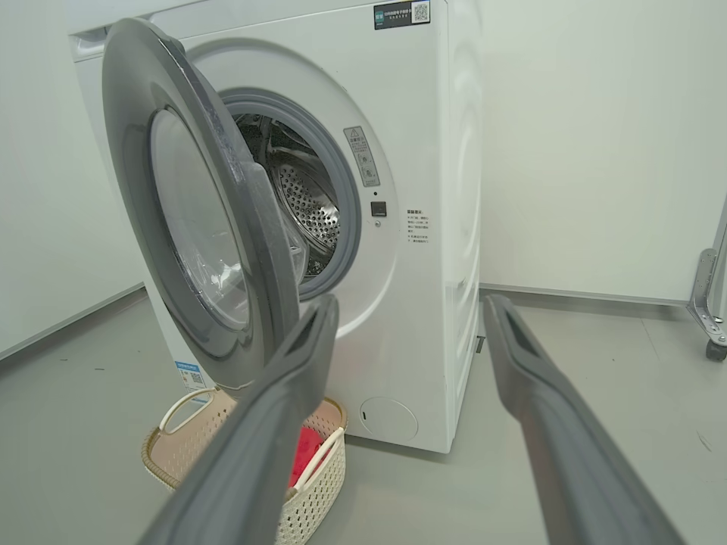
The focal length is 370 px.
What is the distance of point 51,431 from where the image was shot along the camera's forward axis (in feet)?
2.696

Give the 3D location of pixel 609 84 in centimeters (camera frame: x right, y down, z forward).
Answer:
(52.4, -40.4, 74.3)

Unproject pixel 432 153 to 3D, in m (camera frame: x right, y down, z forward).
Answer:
(0.080, -0.139, 0.427)

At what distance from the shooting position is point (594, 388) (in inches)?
29.07

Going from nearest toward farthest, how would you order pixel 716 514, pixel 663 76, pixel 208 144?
pixel 208 144
pixel 716 514
pixel 663 76

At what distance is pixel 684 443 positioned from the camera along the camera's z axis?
58.6cm

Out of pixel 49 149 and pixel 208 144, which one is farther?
pixel 49 149

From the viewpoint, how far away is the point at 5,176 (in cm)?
91.5

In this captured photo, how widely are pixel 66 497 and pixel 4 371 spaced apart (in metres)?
0.648

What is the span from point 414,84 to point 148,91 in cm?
28.6

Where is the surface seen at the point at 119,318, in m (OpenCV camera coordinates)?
(-0.824, 0.155, 1.308)

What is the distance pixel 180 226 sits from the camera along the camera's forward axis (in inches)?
23.40

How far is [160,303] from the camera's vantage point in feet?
2.313

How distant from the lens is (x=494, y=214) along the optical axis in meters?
0.980

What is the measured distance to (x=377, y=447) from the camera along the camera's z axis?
668mm

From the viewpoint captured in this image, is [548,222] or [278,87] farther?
[548,222]

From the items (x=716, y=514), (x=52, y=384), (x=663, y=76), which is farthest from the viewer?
(x=52, y=384)

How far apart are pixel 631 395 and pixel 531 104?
0.670 metres

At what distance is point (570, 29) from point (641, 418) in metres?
0.794

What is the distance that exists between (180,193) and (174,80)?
0.282 m

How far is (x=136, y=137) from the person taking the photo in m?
0.501

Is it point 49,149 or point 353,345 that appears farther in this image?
point 49,149

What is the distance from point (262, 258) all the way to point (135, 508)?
1.879ft
